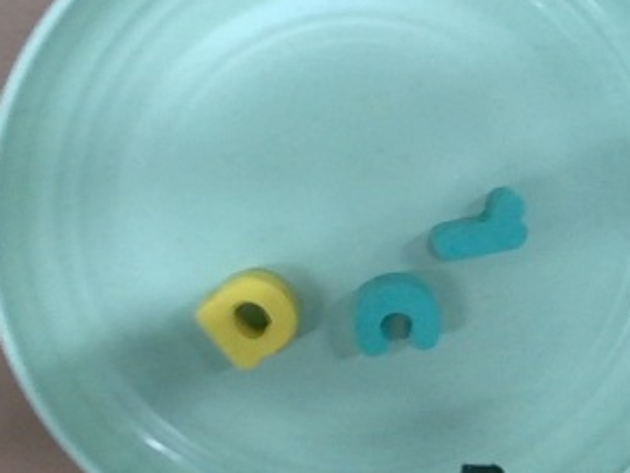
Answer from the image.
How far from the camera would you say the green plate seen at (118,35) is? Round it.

21cm.

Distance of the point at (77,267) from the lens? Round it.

23cm.

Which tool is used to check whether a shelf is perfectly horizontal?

A spirit level

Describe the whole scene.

Three small, chunky pieces lie on a pale blue-green plate seen from above. One is yellow with a hole through it, and the other two are teal, one shaped like an arch and one bent like an L. A brownish surface shows beyond the plate's edge on the left.

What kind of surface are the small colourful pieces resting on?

They are resting on a round, pale blue-green dish with a raised rim.

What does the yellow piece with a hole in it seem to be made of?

Foam or soft plastic

